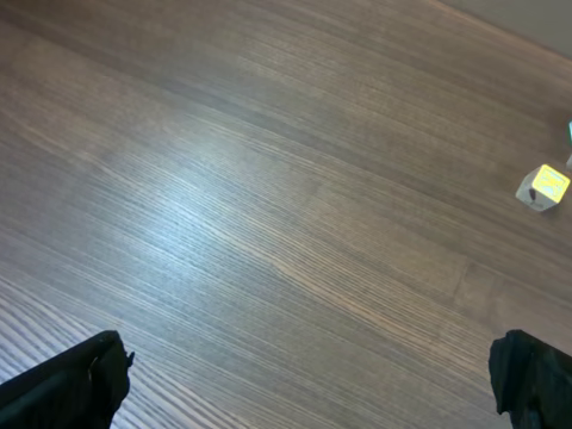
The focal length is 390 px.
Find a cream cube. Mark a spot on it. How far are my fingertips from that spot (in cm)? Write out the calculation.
Where the fingertips would meet: pixel (311, 352), depth ≈ 9.5 cm
Cream cube: pixel (543, 186), depth ≈ 37.1 cm
Ahead = object depth - fingertip depth = 37.1 - 9.5 = 27.6 cm
Right of the fingertips ≈ 22.1 cm
Down from the fingertips ≈ -6.2 cm
Straight-line distance = √(ahead² + right² + down²) = √(27.6² + 22.1² + (-6.2)²) = 35.9 cm
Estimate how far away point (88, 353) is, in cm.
8.1
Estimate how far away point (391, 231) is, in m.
0.381
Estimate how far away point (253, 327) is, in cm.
34.9
